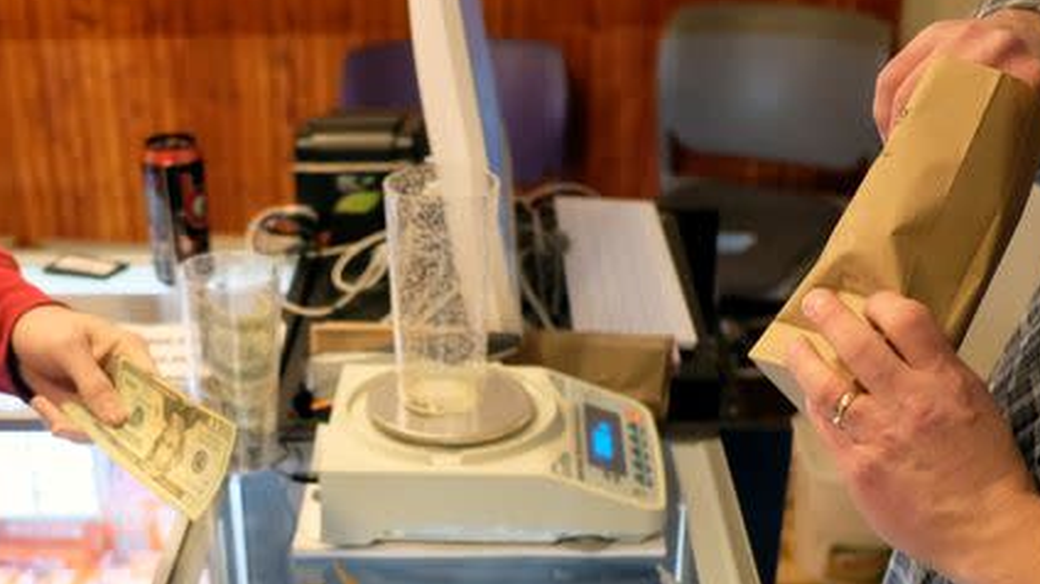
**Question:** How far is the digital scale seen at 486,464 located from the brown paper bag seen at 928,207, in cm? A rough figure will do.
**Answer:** The distance is about 41 centimeters.

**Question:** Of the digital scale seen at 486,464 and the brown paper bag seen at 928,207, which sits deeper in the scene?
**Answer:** The digital scale sits farther back.

